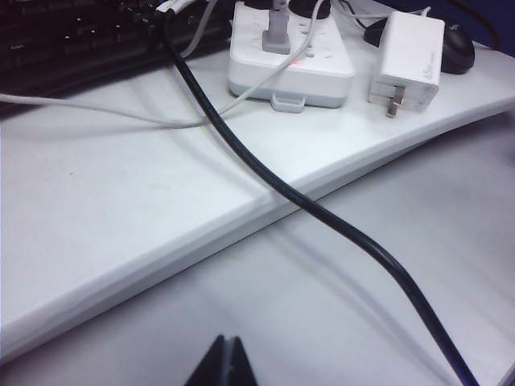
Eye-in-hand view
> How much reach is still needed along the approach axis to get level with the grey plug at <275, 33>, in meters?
0.217 meters
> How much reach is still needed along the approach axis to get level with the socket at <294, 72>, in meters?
0.199 meters
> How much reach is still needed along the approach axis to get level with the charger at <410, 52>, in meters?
0.224 meters
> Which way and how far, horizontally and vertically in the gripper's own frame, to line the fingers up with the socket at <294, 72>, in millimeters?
Right by 28 millimeters, up by 30 millimeters
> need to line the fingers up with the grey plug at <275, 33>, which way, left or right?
Right
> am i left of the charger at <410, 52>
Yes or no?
Yes
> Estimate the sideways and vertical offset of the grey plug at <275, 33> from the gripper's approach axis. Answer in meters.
Right by 0.015 meters, up by 0.053 meters
